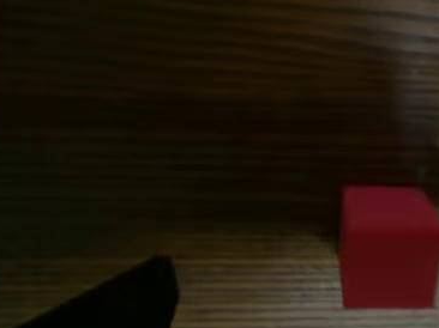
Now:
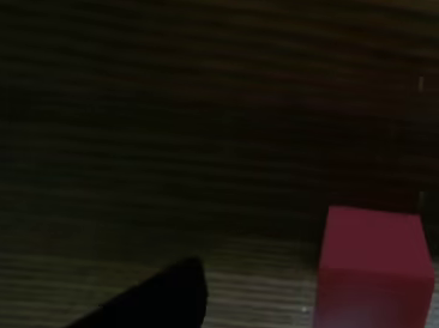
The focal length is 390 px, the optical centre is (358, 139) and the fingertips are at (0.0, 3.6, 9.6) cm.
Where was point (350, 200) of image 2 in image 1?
[356, 179]
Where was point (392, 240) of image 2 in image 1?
[403, 205]
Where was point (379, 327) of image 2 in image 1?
[403, 277]
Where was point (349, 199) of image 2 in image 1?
[354, 178]
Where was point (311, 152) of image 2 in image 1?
[322, 139]
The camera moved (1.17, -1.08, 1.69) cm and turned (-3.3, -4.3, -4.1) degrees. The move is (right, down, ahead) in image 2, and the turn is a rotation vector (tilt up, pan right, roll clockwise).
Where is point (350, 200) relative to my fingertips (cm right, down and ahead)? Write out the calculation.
In image 1: (356, 179)
Lens distortion: small
With the camera's turn undone = (356, 179) rotated by (3.3, 4.3, 4.1) degrees = (383, 157)
Shift in y = 157 - 200 = -43 px
Pixels from centre = 157 - 139 = 18 px
Depth = (focal length * move down - pixels from centre * move ahead) / shift = (390 * (-1.08) - 18 * 1.69) / (-43) = (-421.2 - 30.42) / (-43) = -451.62 / (-43) = 10.5 cm
Right of the camera = (x - centre x) * depth / focal length = (350 - 358) * 10.5 / 390 = -0.2 cm
Down from the camera = (y - centre y) * depth / focal length = (200 - 139) * 10.5 / 390 = 1.6 cm
From the fingertips = (right, down, depth) - fingertips = (-0.2, 1.6, 10.5) - (0.0, 3.6, 9.6) = (-0.2, -2.0, 0.9) cm
If I closed now, would that point be between the fingertips? no
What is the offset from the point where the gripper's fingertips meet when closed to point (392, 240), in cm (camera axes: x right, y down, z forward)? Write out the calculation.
In image 1: (403, 205)
Lens distortion: small
With the camera's turn undone = (403, 205) rotated by (3.3, 4.3, 4.1) degrees = (428, 187)
Shift in y = 187 - 240 = -53 px
Pixels from centre = 187 - 139 = 48 px
Depth = (focal length * move down - pixels from centre * move ahead) / shift = (390 * (-1.08) - 48 * 1.69) / (-53) = (-421.2 - 81.12) / (-53) = -502.32 / (-53) = 9.5 cm
Right of the camera = (x - centre x) * depth / focal length = (392 - 358) * 9.5 / 390 = 0.8 cm
Down from the camera = (y - centre y) * depth / focal length = (240 - 139) * 9.5 / 390 = 2.5 cm
From the fingertips = (right, down, depth) - fingertips = (0.8, 2.5, 9.5) - (0.0, 3.6, 9.6) = (0.8, -1.1, -0.1) cm
If I closed now, would that point be between the fingertips? maybe
